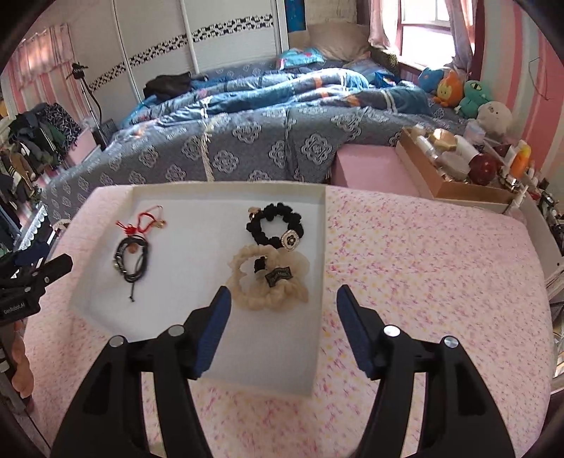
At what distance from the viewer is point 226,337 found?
194mm

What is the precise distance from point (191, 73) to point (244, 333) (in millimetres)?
2750

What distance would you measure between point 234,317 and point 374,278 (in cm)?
15.5

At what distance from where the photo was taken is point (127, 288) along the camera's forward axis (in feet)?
0.761

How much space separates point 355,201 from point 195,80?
2230mm

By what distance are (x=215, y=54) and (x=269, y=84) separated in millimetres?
1391

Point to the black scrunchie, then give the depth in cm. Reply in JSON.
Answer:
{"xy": [275, 225], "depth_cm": 27.4}

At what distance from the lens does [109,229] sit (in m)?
0.268

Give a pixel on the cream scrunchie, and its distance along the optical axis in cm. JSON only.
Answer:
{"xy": [267, 282], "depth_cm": 21.4}

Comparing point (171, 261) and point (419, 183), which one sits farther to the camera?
point (419, 183)

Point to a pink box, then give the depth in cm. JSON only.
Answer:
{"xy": [370, 165], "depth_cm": 49.1}

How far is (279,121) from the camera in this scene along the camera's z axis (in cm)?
55.9

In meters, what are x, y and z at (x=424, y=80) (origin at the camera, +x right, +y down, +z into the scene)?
(0.810, -0.862, 0.814)

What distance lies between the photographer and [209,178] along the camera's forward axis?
2.163ft

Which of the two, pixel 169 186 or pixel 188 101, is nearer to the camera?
pixel 169 186

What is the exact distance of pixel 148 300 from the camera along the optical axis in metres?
0.221

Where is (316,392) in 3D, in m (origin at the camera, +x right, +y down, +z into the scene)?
(0.031, 0.147, 0.156)

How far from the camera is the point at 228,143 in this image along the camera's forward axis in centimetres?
57.3

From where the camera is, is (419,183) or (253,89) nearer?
(419,183)

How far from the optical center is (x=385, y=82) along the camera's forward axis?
1135 millimetres
